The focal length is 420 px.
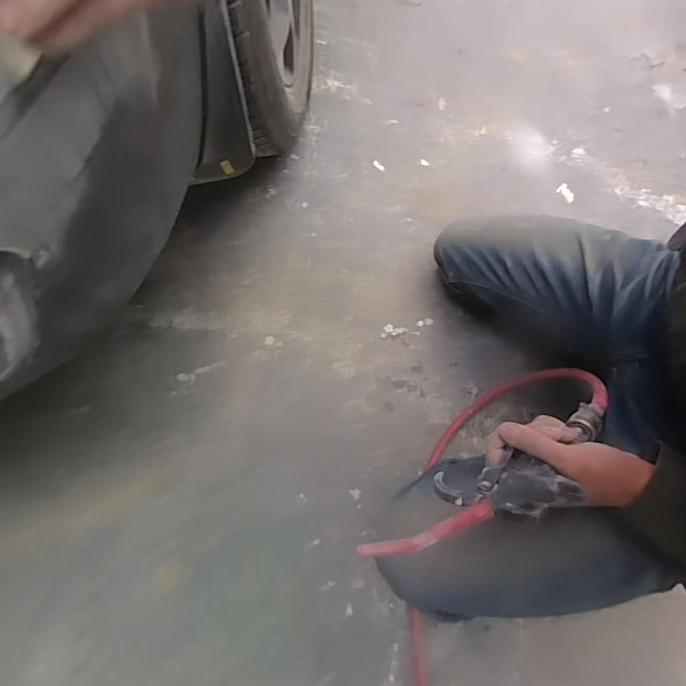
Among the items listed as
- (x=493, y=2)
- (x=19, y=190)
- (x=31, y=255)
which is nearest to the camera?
(x=19, y=190)

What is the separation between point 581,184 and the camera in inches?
34.35

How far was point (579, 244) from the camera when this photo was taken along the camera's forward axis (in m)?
0.58

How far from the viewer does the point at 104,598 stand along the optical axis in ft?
2.19

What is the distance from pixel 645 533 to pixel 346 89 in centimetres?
96.4

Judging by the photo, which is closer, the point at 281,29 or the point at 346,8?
the point at 281,29

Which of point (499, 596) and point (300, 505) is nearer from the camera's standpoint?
point (499, 596)

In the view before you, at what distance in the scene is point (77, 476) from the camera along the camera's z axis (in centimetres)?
71.7

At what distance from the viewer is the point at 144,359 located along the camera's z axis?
0.79 m

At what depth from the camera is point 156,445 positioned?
73.4cm

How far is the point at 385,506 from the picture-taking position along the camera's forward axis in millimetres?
706

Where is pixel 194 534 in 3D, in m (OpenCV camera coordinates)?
(-0.245, 0.316, 0.701)

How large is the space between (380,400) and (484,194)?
47.8 cm

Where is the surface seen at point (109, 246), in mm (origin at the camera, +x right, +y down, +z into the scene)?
(-194, -80, 353)

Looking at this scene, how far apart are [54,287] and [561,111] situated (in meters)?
1.03

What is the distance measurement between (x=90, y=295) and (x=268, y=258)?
1.688ft

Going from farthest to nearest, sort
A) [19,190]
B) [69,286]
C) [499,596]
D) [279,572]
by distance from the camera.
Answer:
[279,572] > [499,596] > [69,286] > [19,190]

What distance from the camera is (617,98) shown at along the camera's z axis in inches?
36.54

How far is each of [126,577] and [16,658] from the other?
18.5 centimetres

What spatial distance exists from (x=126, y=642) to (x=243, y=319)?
554mm

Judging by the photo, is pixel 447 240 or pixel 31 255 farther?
pixel 447 240

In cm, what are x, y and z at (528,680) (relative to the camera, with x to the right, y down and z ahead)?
(29.0, 52.9, 66.5)

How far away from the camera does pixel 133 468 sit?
720 mm
